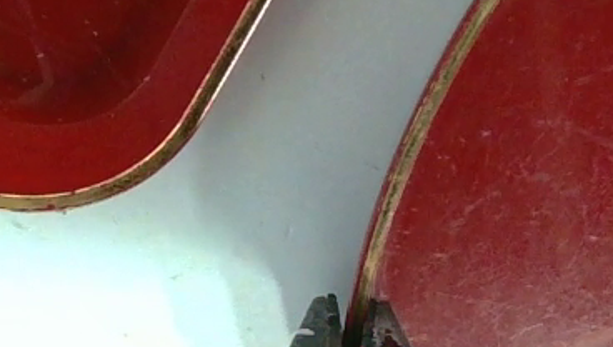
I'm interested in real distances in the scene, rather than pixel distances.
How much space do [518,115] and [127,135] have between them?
7.0cm

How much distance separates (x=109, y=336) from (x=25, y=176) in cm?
4.6

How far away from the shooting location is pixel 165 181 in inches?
5.64

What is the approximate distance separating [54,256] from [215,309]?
0.03 meters

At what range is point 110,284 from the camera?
0.15 m

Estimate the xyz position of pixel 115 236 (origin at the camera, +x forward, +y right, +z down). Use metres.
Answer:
(0.146, -0.038, 0.013)

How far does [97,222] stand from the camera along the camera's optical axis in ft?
0.47

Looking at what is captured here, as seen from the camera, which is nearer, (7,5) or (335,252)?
(7,5)

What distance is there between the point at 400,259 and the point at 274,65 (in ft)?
0.14

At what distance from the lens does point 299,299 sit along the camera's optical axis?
15.6cm

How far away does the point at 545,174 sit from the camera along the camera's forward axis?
0.13 meters

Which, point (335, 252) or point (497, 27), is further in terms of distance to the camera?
point (335, 252)

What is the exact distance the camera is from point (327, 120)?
0.468ft

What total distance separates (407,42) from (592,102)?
0.120ft

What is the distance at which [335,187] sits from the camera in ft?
0.48

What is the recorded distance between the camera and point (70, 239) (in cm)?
14.5

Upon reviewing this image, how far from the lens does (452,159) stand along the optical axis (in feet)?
0.42

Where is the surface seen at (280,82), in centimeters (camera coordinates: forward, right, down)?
(13.9, -0.5, -1.7)

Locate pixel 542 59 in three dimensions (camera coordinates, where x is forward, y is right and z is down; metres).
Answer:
(0.127, 0.042, -0.020)

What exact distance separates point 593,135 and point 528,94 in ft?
0.05
